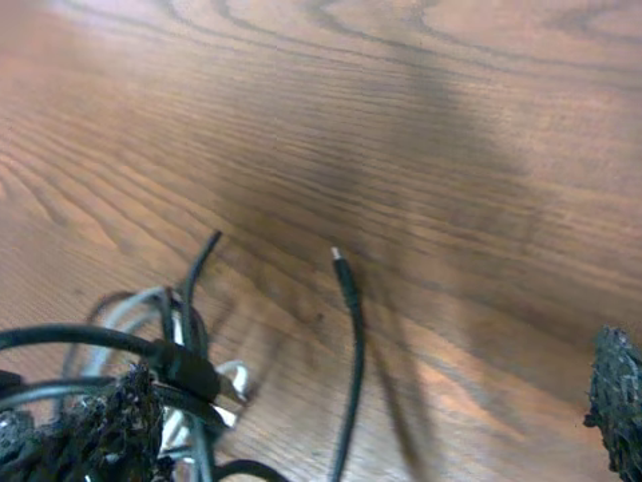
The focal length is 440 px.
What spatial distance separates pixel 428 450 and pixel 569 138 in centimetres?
17.8

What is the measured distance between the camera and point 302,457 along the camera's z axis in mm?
211

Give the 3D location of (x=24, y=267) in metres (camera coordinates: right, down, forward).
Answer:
(-0.227, 0.020, 0.353)

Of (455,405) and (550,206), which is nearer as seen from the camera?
(455,405)

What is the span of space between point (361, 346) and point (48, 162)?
1.118 ft

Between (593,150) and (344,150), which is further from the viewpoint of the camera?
(344,150)

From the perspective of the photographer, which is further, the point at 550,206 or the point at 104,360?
the point at 104,360

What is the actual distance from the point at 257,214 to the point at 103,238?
5.04 inches

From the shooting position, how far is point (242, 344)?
0.822 ft

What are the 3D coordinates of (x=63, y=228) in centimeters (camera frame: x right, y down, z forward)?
(-20.0, -1.0, 35.6)

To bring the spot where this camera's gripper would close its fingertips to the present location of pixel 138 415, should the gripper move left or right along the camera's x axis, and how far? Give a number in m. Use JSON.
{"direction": "left", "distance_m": 0.046}

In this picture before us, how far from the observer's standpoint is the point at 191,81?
0.38 meters

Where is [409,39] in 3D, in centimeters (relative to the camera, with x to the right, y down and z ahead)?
(6.4, -14.4, 30.4)

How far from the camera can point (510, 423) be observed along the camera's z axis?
0.18m

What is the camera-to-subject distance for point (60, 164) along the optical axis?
1.298ft

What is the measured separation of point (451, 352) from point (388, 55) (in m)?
0.21

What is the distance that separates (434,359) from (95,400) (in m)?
0.16

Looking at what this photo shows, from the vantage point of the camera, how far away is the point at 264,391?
0.23m

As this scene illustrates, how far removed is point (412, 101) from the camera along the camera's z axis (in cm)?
27.9

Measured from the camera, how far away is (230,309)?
10.39 inches

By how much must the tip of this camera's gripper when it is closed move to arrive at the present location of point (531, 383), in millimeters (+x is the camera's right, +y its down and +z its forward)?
(86, 29, 91)

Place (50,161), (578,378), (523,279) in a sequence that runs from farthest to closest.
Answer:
1. (50,161)
2. (523,279)
3. (578,378)

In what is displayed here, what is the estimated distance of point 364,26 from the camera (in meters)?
0.33

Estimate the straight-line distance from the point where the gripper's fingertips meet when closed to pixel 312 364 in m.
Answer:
0.14

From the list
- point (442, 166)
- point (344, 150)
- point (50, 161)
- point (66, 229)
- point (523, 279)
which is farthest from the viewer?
point (50, 161)

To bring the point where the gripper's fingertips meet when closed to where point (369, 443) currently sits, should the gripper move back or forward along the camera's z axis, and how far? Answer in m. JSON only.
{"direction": "forward", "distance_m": 0.107}

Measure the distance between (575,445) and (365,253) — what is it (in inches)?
5.28
